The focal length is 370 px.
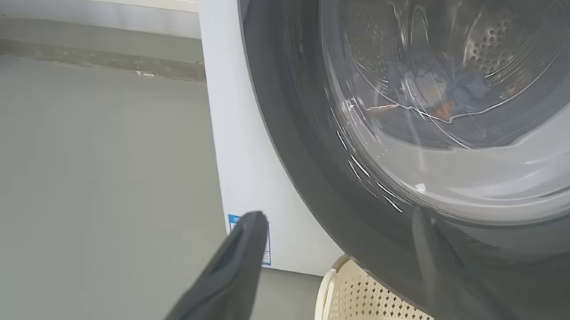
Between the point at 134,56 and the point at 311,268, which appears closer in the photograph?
the point at 311,268

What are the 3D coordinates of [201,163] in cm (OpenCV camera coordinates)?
(-19.0, 0.9, 90.6)

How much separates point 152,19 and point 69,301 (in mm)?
911

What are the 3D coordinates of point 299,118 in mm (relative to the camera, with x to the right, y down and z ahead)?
(16, -46, 415)

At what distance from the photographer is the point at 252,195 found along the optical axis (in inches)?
21.83

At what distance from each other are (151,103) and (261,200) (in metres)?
0.71

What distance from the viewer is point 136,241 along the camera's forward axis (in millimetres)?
731

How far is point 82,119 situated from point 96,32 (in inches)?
15.56

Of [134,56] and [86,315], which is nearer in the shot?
[86,315]

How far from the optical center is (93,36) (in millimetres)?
1267

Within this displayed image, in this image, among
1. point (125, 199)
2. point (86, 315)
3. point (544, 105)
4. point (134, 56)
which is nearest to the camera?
point (544, 105)

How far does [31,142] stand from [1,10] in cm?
69.0

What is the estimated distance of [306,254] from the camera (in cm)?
59.9

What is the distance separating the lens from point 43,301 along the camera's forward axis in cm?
63.3

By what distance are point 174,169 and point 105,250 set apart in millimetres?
240

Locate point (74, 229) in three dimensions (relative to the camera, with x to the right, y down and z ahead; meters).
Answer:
(-0.389, 0.131, 0.759)

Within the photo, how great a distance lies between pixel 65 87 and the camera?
121.5 centimetres

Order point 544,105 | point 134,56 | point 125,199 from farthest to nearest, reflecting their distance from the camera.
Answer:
point 134,56 > point 125,199 > point 544,105

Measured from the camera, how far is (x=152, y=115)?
3.546 feet

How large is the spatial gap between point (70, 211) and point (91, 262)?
0.516ft

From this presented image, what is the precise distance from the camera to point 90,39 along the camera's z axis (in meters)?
1.26

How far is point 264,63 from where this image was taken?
40.3 centimetres
